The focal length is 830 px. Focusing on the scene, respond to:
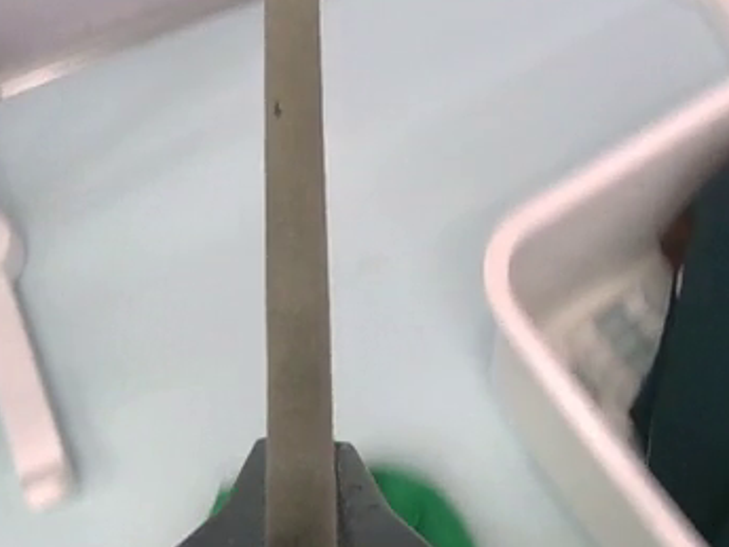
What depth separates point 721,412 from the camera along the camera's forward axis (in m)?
0.41

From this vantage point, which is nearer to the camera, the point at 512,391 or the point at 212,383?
the point at 512,391

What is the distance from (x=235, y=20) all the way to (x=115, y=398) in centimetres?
31.6

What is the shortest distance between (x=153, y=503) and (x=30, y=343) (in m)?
0.13

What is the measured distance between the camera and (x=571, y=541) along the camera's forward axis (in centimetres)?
48.7

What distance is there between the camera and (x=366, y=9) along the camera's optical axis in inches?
26.25

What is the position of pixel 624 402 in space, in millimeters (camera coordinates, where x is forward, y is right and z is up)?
(501, 156, -78)

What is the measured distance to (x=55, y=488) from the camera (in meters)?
0.48

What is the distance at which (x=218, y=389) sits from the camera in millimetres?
526

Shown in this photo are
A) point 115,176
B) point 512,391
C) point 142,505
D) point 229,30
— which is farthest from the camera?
point 229,30

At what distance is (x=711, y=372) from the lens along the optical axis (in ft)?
1.37

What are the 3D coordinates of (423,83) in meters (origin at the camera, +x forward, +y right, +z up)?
(0.635, 0.043, 0.140)

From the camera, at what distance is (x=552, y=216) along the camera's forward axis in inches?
15.51

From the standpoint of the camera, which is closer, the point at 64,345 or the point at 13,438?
the point at 13,438

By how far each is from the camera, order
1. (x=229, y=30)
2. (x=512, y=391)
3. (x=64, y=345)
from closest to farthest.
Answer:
(x=512, y=391) → (x=64, y=345) → (x=229, y=30)

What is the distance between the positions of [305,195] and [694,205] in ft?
1.40

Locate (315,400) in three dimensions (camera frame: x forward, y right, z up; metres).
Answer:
(0.088, -0.005, -0.014)

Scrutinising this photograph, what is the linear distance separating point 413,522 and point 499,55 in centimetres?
35.8

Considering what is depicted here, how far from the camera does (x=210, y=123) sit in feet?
2.03

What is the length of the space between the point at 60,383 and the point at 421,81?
1.116 feet

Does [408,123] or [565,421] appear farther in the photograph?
[408,123]

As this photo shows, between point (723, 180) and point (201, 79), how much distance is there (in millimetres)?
383

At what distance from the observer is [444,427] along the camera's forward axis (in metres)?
0.52
